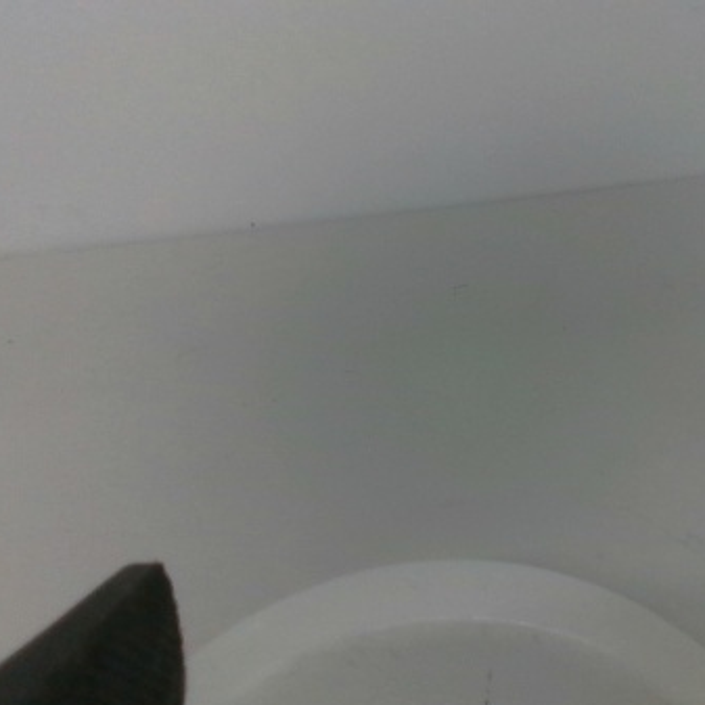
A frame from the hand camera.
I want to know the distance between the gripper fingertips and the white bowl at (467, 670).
7.7 in from the fingertips.
